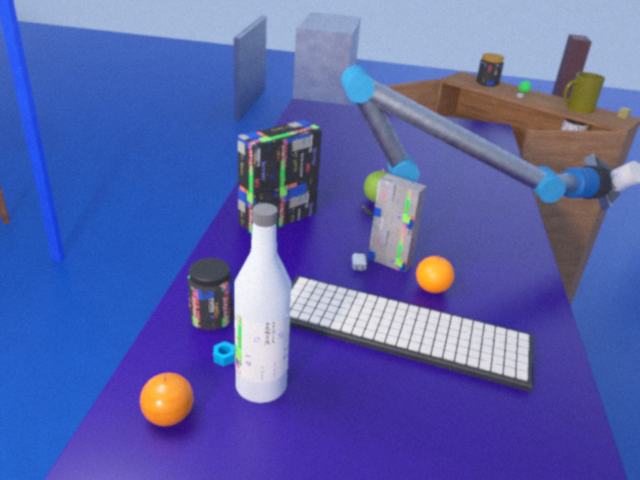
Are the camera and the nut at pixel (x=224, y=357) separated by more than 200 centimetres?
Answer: no
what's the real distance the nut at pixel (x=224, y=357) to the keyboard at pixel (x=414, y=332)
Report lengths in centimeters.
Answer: 31.7 centimetres
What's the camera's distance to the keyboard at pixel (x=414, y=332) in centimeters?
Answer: 97.6 centimetres
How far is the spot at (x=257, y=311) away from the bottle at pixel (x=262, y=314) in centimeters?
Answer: 0.8 centimetres
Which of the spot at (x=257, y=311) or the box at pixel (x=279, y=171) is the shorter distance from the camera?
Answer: the spot at (x=257, y=311)
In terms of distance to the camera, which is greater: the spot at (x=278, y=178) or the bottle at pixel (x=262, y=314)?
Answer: the spot at (x=278, y=178)
